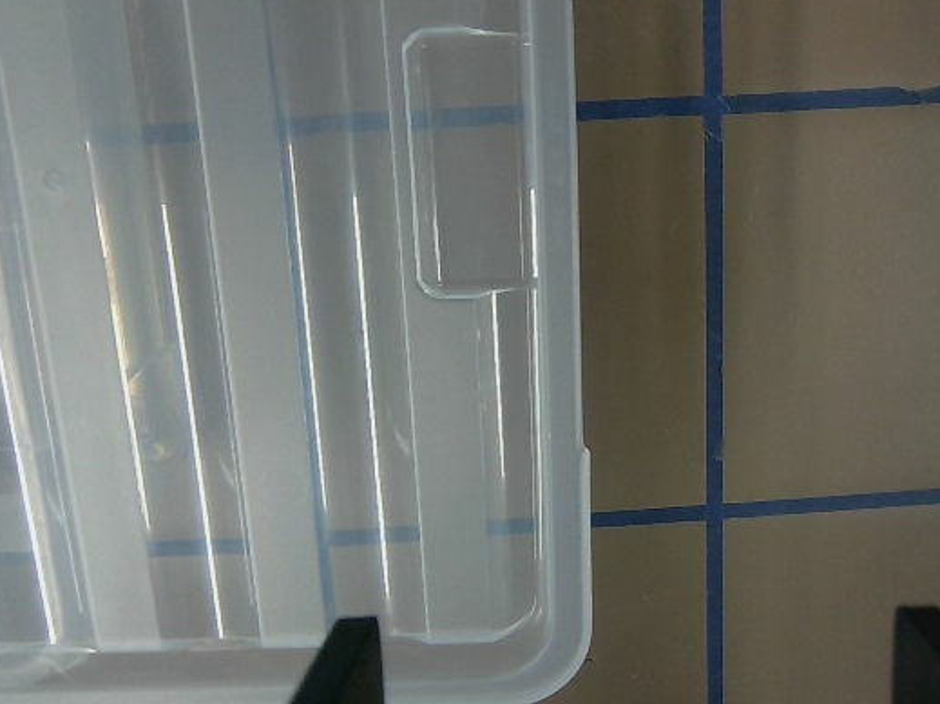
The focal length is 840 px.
Is the lid seen at (283, 272) left or right of the robot hand? Tell me briefly.
=> The answer is left.
Camera-to-lid seen at (283, 272) range? Roughly is fine. Tell me briefly.
=> Close to 0.46 metres.
